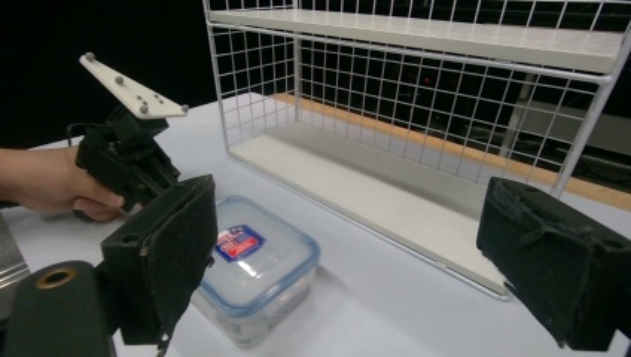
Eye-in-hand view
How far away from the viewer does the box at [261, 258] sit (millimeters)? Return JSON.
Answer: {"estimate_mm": 247}
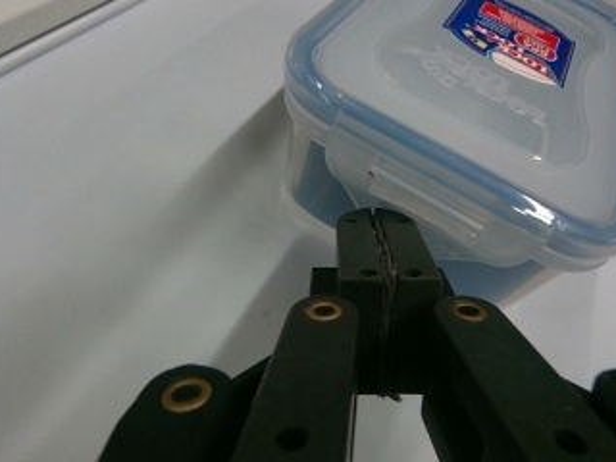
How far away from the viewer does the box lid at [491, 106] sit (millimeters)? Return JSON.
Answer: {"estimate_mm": 101}
